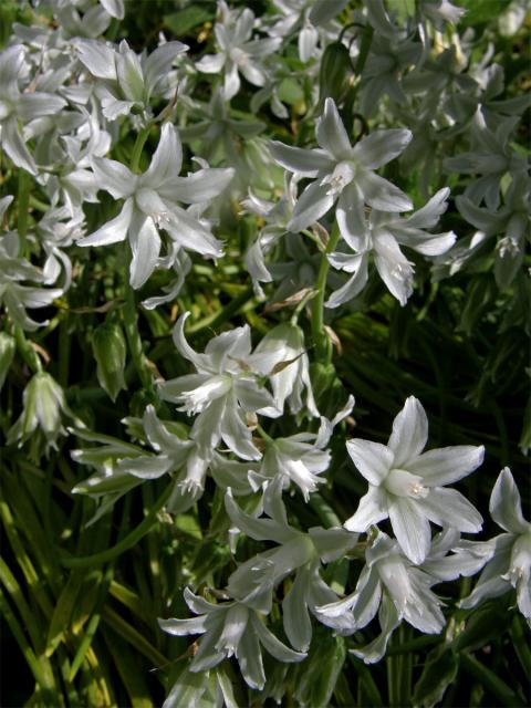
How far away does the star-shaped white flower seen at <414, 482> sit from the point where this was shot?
46.6 centimeters
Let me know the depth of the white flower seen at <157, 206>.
48.1 centimeters
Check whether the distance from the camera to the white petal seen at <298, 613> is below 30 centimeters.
No
